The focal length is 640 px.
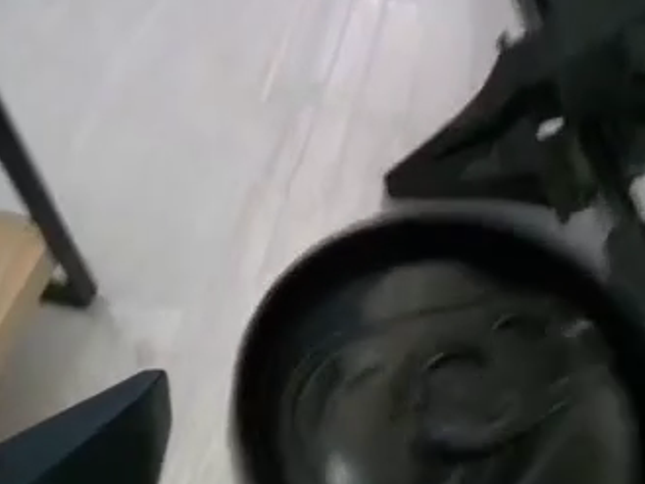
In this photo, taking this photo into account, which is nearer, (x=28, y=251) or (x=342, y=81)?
(x=28, y=251)

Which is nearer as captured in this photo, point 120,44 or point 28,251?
point 28,251

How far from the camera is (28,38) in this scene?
0.374m

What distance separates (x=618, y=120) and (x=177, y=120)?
21.1 cm

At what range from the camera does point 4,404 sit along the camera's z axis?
23.5cm

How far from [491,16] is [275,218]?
20.2cm

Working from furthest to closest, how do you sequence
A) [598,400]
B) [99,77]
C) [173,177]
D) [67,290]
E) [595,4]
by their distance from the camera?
[99,77] → [173,177] → [67,290] → [595,4] → [598,400]

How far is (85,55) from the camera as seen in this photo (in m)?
0.365

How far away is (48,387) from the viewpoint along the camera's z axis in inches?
9.43

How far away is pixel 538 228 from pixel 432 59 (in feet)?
0.433

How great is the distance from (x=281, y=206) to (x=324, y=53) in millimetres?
115

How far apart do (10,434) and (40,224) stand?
0.256 ft

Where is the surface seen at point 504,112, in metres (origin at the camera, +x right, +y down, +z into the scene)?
(0.075, -0.053, 0.266)

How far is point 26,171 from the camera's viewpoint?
0.203 m

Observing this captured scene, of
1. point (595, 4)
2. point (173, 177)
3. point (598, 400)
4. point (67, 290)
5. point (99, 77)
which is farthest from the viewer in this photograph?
point (99, 77)

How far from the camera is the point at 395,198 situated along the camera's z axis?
0.998 ft

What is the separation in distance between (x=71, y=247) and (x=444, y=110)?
0.203 m

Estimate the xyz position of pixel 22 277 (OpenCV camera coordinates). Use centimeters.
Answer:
(-10.1, 1.2, 21.4)

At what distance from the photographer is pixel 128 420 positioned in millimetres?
87

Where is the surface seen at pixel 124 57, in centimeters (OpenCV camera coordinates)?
(-11.1, -10.2, 36.5)

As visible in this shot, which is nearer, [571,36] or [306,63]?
[571,36]

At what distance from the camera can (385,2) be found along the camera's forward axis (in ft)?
1.314

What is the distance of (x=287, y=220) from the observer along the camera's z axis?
0.969 ft
